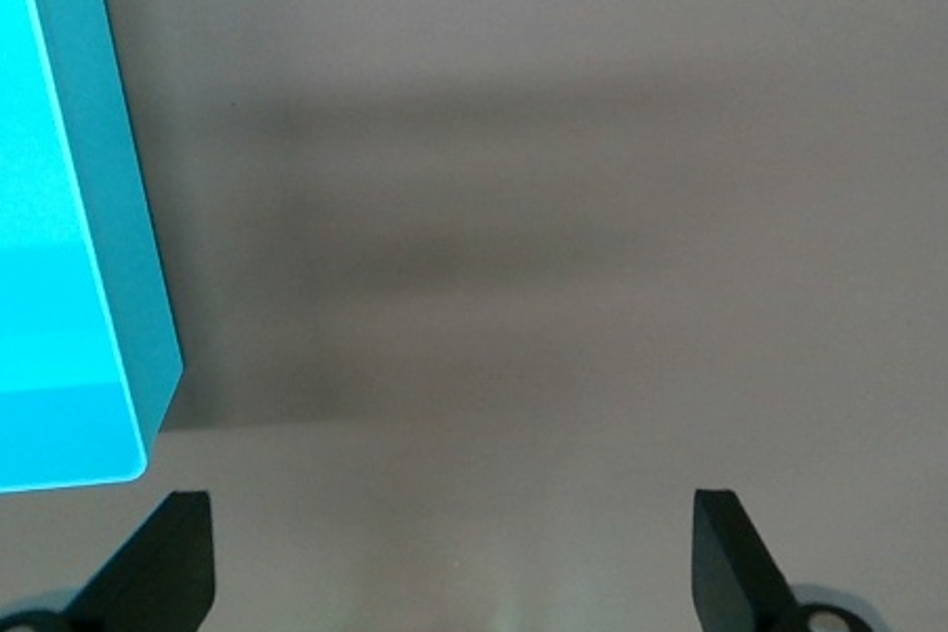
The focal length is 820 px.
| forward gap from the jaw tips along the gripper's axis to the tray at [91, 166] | 28.2 centimetres |
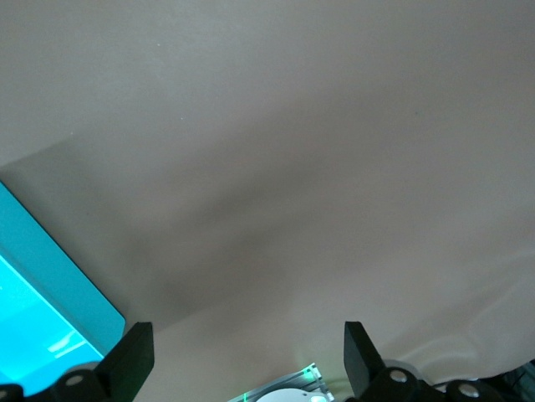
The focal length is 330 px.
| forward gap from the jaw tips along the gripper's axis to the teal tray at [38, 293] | 22.6 centimetres |
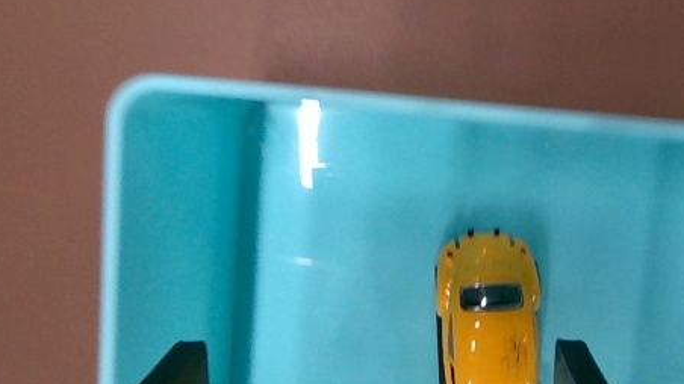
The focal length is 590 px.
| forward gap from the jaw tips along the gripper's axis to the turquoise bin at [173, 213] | 5.0 centimetres |
